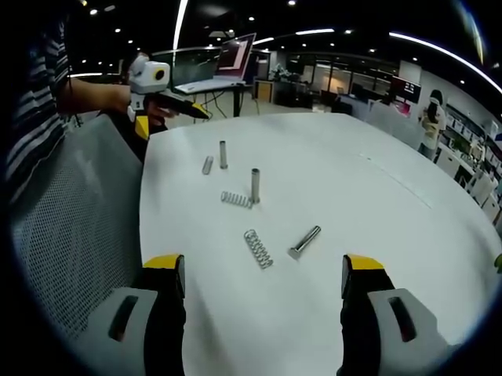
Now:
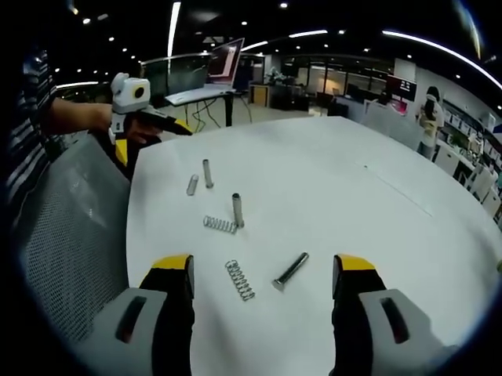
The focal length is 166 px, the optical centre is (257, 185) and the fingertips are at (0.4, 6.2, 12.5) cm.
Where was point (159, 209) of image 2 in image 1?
[174, 187]
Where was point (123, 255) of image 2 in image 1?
[136, 231]
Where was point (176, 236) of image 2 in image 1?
[193, 211]
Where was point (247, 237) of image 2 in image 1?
[263, 212]
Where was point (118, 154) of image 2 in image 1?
[139, 130]
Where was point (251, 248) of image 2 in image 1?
[267, 221]
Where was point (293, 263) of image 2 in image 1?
[307, 234]
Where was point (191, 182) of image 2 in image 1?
[206, 163]
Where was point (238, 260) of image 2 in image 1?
[256, 230]
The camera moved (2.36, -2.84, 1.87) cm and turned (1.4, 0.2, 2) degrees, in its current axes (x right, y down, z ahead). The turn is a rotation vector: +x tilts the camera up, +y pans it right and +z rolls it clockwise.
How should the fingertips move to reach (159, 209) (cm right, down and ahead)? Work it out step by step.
In image 1: (174, 187)
Lens distortion: too large to triangulate
Depth by eye: about 26.5 cm
Right of the camera: about -17.9 cm
Down from the camera: about 4.4 cm
From the fingertips = (right, down, depth) - fingertips = (-17.9, 4.4, 26.5) - (0.4, 6.2, 12.5) = (-18.3, -1.8, 14.0) cm
If I closed now, would that point be between the fingertips? no
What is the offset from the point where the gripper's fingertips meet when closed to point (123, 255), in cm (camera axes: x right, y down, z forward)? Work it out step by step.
In image 1: (136, 231)
Lens distortion: too large to triangulate
Depth by eye: about 19.8 cm
Right of the camera: about -23.1 cm
Down from the camera: about 12.1 cm
From the fingertips = (right, down, depth) - fingertips = (-23.1, 12.1, 19.8) - (0.4, 6.2, 12.5) = (-23.5, 5.9, 7.3) cm
If I closed now, would that point be between the fingertips? no
